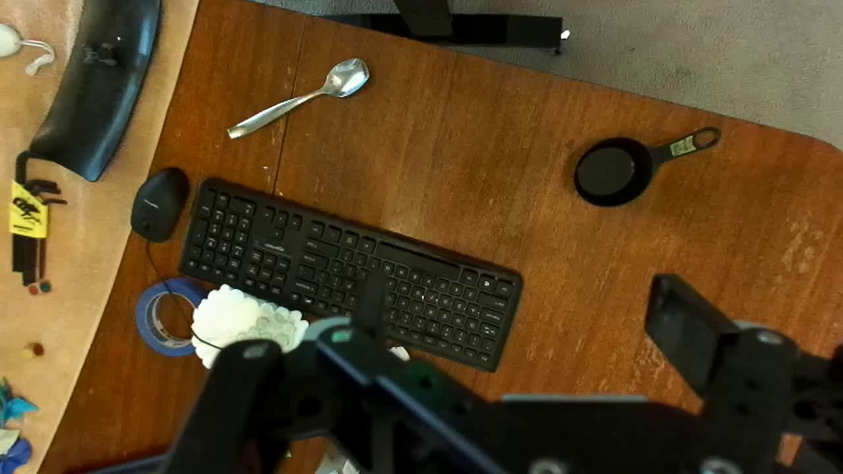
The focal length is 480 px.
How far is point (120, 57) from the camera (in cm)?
62.0
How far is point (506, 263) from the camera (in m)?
0.637
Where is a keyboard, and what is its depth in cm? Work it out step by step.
Pixel: (345, 266)
Edges: (189, 221), (512, 325)
Size in the image = sqrt((512 - 189)^2 + (325 - 221)^2) = 339 px
Real size ≈ 45.3 cm
Distance = focal length * real size / size in the image = 480 * 45.3 / 339 = 64.1 cm
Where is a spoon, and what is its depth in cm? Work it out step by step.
Pixel: (296, 99)
Edges: (229, 136), (368, 67)
Size in the image = sqrt((368 - 229)^2 + (136 - 67)^2) = 155 px
Real size ≈ 20.7 cm
Distance = focal length * real size / size in the image = 480 * 20.7 / 155 = 64.1 cm
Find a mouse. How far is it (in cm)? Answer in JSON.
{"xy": [160, 204], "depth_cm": 64.2}
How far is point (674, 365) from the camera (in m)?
0.143
